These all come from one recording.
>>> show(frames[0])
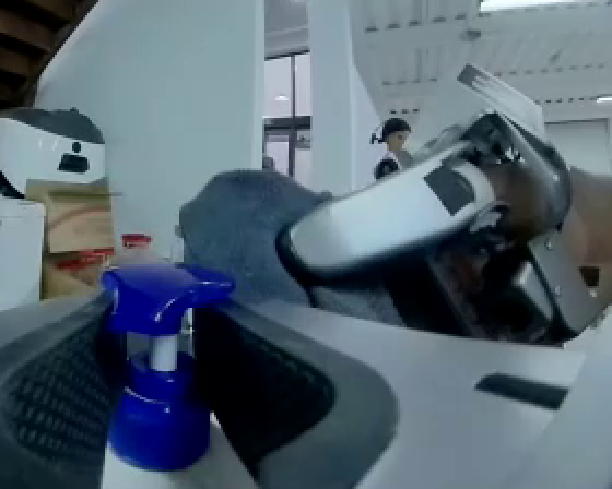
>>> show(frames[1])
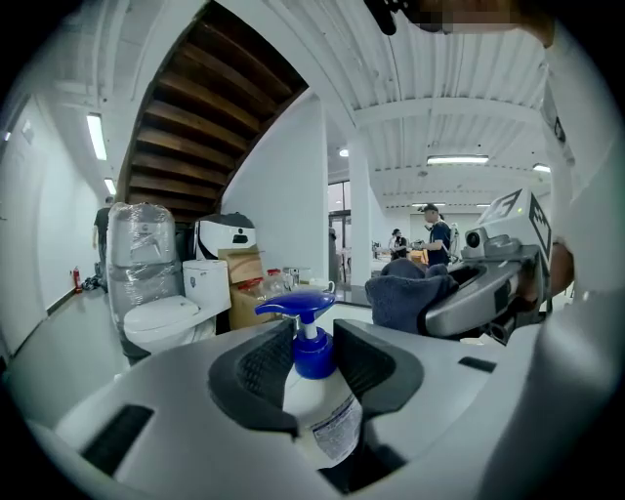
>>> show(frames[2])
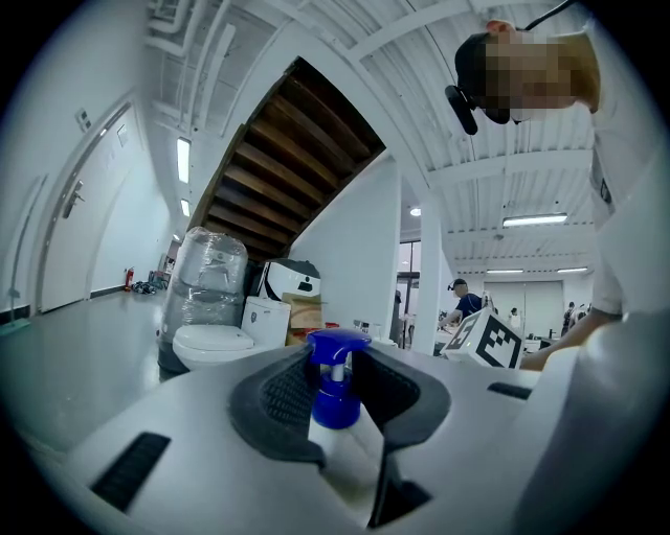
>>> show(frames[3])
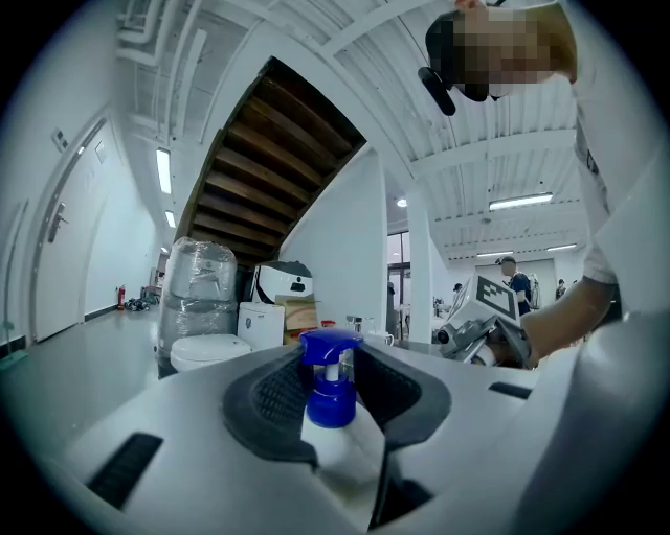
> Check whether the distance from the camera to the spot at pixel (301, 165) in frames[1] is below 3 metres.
Yes
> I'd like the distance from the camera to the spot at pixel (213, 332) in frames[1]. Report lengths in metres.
Approx. 0.87 metres
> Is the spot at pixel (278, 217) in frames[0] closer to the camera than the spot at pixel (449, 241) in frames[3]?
Yes
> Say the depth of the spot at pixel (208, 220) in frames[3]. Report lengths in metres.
Approx. 1.55 metres
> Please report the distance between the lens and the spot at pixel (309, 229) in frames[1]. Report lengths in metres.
Approx. 1.25 metres
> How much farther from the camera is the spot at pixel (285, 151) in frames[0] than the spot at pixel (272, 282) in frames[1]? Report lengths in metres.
4.36 metres
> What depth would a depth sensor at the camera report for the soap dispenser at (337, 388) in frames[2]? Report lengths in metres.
Approx. 0.08 metres
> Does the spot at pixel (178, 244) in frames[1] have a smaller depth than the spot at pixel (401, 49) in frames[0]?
Yes
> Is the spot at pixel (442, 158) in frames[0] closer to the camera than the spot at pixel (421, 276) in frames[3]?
Yes
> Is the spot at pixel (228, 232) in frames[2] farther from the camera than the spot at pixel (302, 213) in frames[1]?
Yes
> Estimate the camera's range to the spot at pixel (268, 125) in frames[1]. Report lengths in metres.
Approx. 1.31 metres
